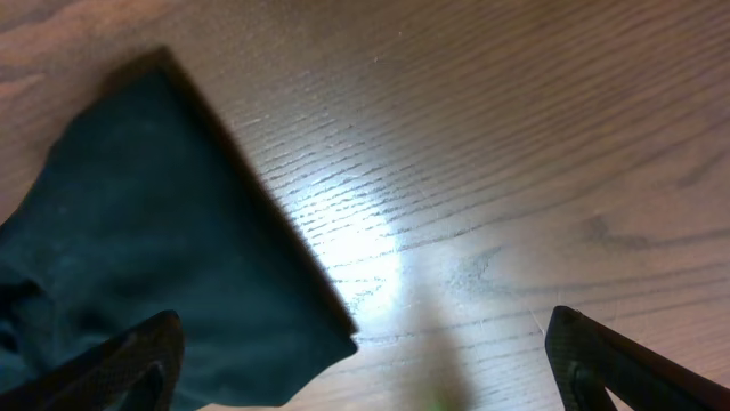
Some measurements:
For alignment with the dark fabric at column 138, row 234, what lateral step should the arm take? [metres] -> 0.130 metres left
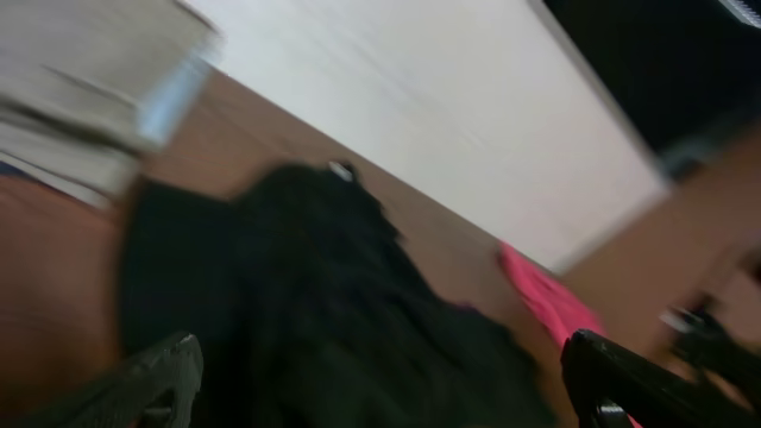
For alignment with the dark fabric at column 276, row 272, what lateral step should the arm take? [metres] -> 0.084 metres left
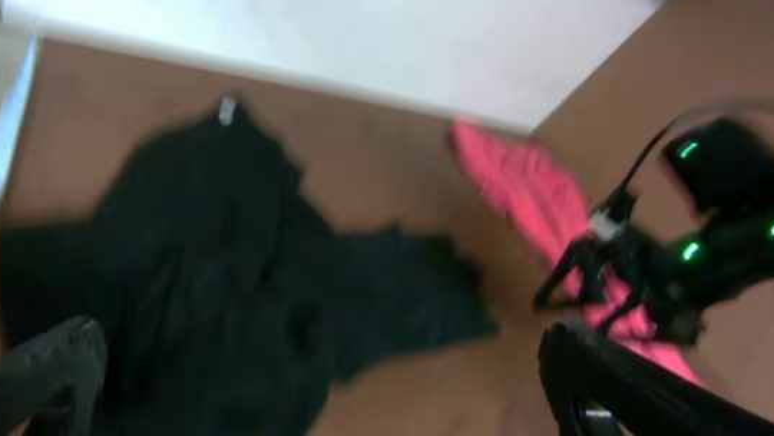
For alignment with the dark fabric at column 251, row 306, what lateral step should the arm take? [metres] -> 0.061 metres left
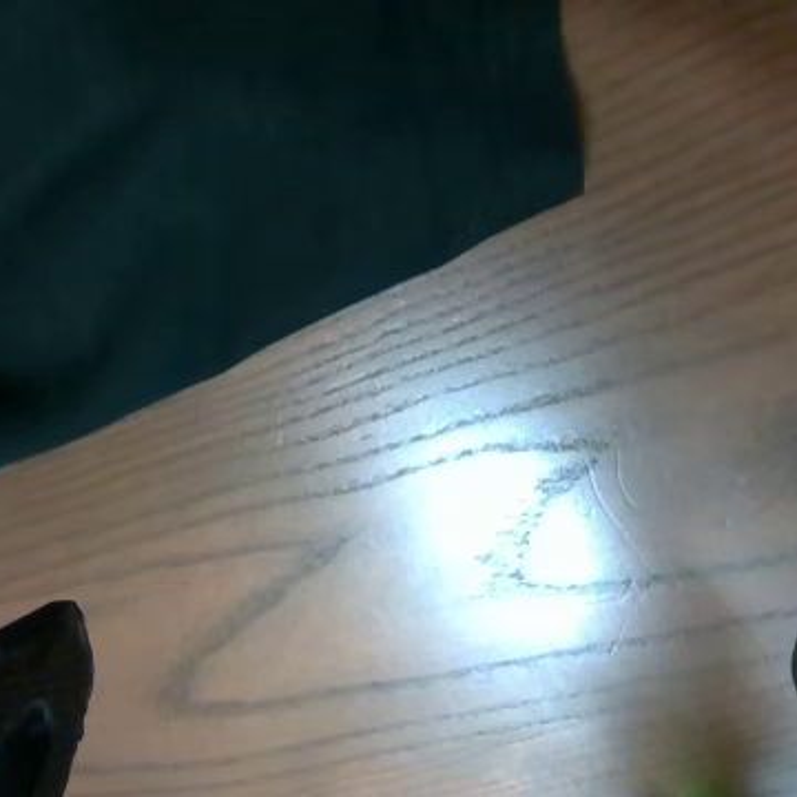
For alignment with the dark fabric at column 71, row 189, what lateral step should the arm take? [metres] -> 0.102 metres left
